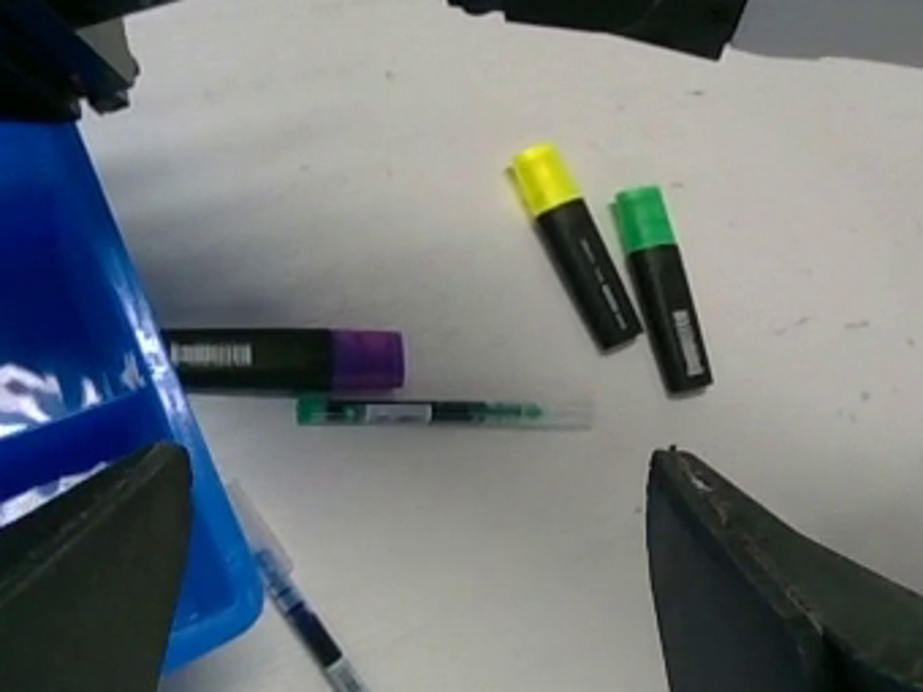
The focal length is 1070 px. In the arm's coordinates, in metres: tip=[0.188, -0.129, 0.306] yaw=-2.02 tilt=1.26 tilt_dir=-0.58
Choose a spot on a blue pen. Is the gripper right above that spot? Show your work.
Blue pen: pixel (332, 649)
Going straight down, the gripper lands at: (154, 639)
Error right in the image ≈ 0.070 m
Error up in the image ≈ -0.002 m
Image right, in the arm's axes = (cos(yaw), sin(yaw)) = (cos(-2.02), sin(-2.02)) = (-0.434, -0.901)
Image up, in the arm's axes = (-sin(yaw), cos(yaw)) = (0.901, -0.434)
Move = error right × image right + error up × image up = 0.070 × (-0.434, -0.901) + (-0.002) × (0.901, -0.434) = (-0.032, -0.062) m
Goal = tip + move = (0.188, -0.129) + (-0.032, -0.062) = (0.156, -0.191) m
Distance to move = √((-0.032)² + (-0.062)²) = 0.070 m
Lined up (within 0.02 m)? 0.070 ≥ 0.02, so no
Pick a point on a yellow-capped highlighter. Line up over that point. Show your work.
Yellow-capped highlighter: pixel (568, 240)
Going straight down, the gripper lands at: (154, 639)
Error right in the image ≈ 0.174 m
Error up in the image ≈ 0.192 m
Image right, in the arm's axes = (cos(yaw), sin(yaw)) = (cos(-2.02), sin(-2.02)) = (-0.434, -0.901)
Image up, in the arm's axes = (-sin(yaw), cos(yaw)) = (0.901, -0.434)
Move = error right × image right + error up × image up = 0.174 × (-0.434, -0.901) + 0.192 × (0.901, -0.434) = (0.097, -0.240) m
Goal = tip + move = (0.188, -0.129) + (0.097, -0.240) = (0.285, -0.369) m
Distance to move = √(0.097² + (-0.240)²) = 0.259 m
Lined up already (within 0.02 m)? 0.259 ≥ 0.02, so no
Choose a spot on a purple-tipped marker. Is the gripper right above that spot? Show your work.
Purple-tipped marker: pixel (286, 359)
Going straight down, the gripper lands at: (154, 639)
Error right in the image ≈ 0.041 m
Error up in the image ≈ 0.114 m
Image right, in the arm's axes = (cos(yaw), sin(yaw)) = (cos(-2.02), sin(-2.02)) = (-0.434, -0.901)
Image up, in the arm's axes = (-sin(yaw), cos(yaw)) = (0.901, -0.434)
Move = error right × image right + error up × image up = 0.041 × (-0.434, -0.901) + 0.114 × (0.901, -0.434) = (0.085, -0.086) m
Goal = tip + move = (0.188, -0.129) + (0.085, -0.086) = (0.273, -0.215) m
Distance to move = √(0.085² + (-0.086)²) = 0.121 m
Lined up (within 0.02 m)? 0.121 ≥ 0.02, so no
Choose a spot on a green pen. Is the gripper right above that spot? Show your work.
Green pen: pixel (432, 411)
Going straight down, the gripper lands at: (154, 639)
Error right in the image ≈ 0.110 m
Error up in the image ≈ 0.102 m
Image right, in the arm's axes = (cos(yaw), sin(yaw)) = (cos(-2.02), sin(-2.02)) = (-0.434, -0.901)
Image up, in the arm's axes = (-sin(yaw), cos(yaw)) = (0.901, -0.434)
Move = error right × image right + error up × image up = 0.110 × (-0.434, -0.901) + 0.102 × (0.901, -0.434) = (0.044, -0.143) m
Goal = tip + move = (0.188, -0.129) + (0.044, -0.143) = (0.232, -0.272) m
Distance to move = √(0.044² + (-0.143)²) = 0.150 m
Lined up (within 0.02 m)? 0.150 ≥ 0.02, so no
